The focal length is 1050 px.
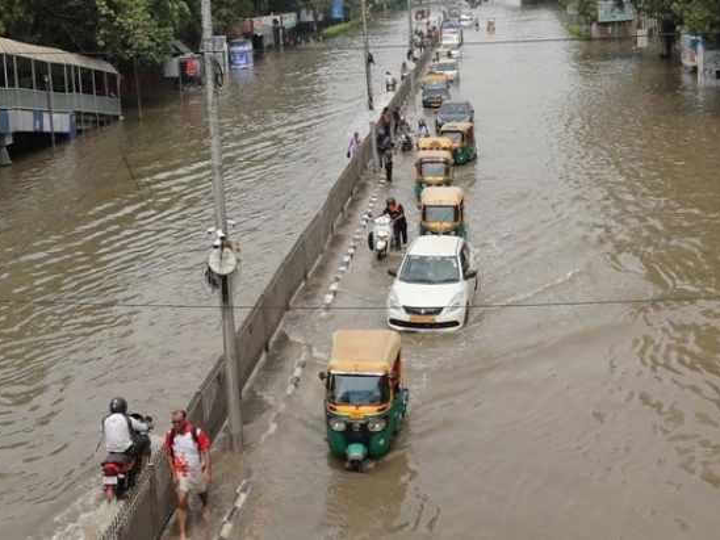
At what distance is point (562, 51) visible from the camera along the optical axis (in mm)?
75047

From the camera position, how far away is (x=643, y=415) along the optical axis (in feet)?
50.8

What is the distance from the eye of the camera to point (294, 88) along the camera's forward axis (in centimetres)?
6296

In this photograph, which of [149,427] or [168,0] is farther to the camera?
[168,0]

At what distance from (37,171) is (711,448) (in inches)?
1200

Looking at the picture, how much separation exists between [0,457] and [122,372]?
3.51 meters

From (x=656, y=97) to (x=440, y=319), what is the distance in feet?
106

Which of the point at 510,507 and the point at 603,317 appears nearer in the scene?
the point at 510,507

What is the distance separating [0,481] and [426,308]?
8.33 metres

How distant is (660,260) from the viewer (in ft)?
75.7

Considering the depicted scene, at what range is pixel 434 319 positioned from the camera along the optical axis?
19466 mm

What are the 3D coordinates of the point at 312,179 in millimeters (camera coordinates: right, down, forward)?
(-1626, -3071, 35652)

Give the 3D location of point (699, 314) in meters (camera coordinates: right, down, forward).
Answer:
(6.24, 0.82, 19.59)

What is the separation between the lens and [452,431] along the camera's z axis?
50.3 feet

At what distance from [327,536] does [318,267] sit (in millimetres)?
12235

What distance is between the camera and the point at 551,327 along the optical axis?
19463 millimetres

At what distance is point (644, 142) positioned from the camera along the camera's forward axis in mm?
37593

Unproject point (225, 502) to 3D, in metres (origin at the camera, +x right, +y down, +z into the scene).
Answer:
(-1.71, 2.95, 13.32)

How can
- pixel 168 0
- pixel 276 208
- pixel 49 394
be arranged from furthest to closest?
1. pixel 168 0
2. pixel 276 208
3. pixel 49 394

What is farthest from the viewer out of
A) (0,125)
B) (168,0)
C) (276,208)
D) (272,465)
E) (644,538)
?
(168,0)

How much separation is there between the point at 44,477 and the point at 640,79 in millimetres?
47515

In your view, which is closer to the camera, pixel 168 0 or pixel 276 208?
pixel 276 208

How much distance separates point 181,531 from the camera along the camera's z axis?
12193 millimetres
